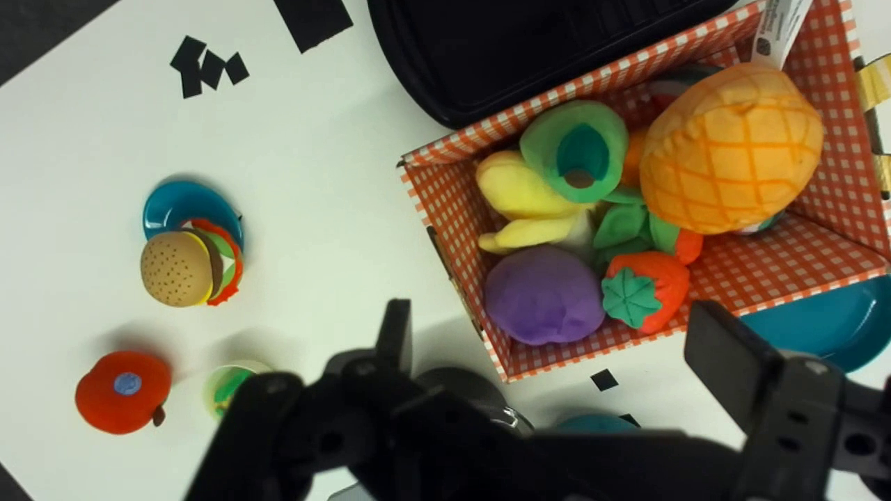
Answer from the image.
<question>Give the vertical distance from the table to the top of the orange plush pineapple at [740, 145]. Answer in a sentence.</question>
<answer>It reaches 14.3 centimeters.</answer>
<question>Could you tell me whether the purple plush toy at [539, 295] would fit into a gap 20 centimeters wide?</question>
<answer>Yes</answer>
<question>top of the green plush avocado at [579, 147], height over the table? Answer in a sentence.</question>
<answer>It reaches 13.5 centimeters.</answer>
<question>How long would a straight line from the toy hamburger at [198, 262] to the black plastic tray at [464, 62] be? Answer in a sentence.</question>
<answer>The distance is about 26.7 centimeters.</answer>
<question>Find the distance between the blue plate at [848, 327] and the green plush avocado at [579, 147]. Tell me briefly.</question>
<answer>31.5 centimeters</answer>
